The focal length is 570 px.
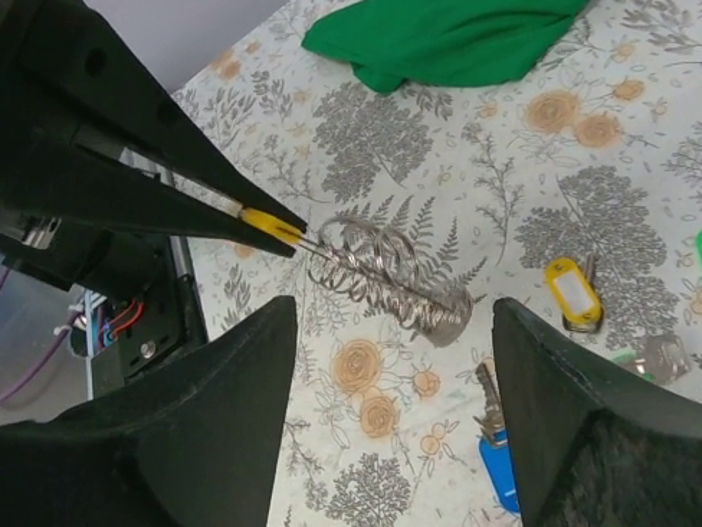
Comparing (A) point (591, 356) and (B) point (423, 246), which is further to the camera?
(B) point (423, 246)

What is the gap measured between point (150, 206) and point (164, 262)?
15.21 inches

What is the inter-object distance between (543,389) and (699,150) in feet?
1.044

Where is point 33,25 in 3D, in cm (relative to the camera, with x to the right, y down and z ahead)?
(-7.5, -5.6, 13.6)

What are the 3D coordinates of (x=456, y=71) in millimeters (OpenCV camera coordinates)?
(88, -161, 459)

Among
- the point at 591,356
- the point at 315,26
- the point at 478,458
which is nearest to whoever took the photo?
the point at 591,356

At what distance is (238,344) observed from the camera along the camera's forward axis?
108 millimetres

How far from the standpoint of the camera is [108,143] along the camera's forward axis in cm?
17.1

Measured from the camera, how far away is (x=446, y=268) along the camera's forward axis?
39.7 cm

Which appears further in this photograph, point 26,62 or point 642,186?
point 642,186

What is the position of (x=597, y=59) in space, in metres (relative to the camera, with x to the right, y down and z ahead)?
(0.186, -0.154, 0.404)

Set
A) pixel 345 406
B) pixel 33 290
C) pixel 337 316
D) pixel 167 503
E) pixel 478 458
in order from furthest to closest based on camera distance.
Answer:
pixel 33 290, pixel 337 316, pixel 345 406, pixel 478 458, pixel 167 503

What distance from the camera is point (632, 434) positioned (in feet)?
0.201

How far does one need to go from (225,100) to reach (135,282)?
23.6cm

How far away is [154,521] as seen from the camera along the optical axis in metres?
0.068

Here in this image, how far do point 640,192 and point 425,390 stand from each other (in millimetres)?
189

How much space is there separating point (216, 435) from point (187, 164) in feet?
0.383

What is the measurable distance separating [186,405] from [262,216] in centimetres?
13.4

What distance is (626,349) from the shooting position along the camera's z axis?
312 millimetres

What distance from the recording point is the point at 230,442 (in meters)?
0.095

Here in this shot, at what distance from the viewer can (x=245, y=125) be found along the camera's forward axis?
596mm

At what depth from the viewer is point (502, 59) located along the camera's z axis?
436mm

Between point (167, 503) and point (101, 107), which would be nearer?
point (167, 503)
